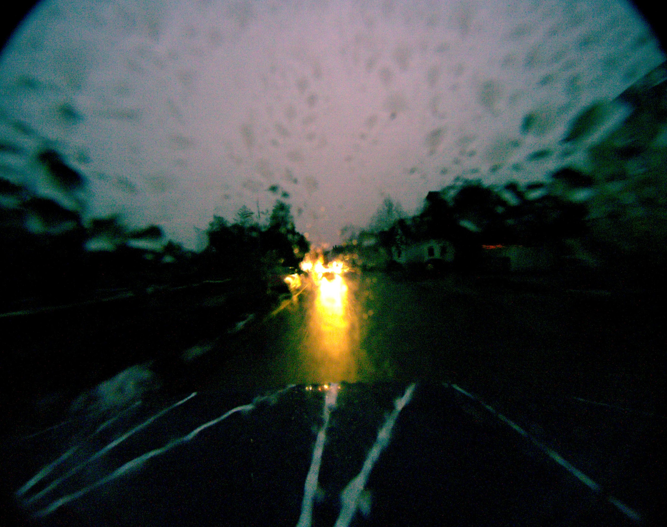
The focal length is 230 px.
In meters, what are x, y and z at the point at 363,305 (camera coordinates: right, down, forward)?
(1.14, 1.57, 9.27)

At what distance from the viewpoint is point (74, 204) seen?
6.75 m

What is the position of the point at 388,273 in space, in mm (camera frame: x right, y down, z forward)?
(7350, 1050, 32213)

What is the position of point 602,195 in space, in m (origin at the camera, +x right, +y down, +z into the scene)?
(14.94, -3.94, 13.09)

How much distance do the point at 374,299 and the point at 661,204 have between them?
1392cm

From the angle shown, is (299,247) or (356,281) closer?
(356,281)

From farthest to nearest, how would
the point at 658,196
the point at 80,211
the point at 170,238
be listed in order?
1. the point at 170,238
2. the point at 658,196
3. the point at 80,211

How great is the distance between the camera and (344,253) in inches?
2652

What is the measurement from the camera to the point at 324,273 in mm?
27868

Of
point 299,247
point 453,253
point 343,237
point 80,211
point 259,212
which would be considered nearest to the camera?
point 80,211

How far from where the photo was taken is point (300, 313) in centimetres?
814

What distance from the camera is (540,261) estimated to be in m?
19.0

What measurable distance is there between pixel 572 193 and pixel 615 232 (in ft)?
33.1

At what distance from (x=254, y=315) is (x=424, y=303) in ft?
21.5

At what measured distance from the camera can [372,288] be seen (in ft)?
51.8

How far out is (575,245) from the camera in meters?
19.9

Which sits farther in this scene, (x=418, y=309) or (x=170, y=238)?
(x=170, y=238)

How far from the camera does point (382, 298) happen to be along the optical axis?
440 inches

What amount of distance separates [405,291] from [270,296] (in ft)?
25.8

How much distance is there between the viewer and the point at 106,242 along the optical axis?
56.7ft

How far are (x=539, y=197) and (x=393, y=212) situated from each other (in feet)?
49.6

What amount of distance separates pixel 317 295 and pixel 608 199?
54.8 feet
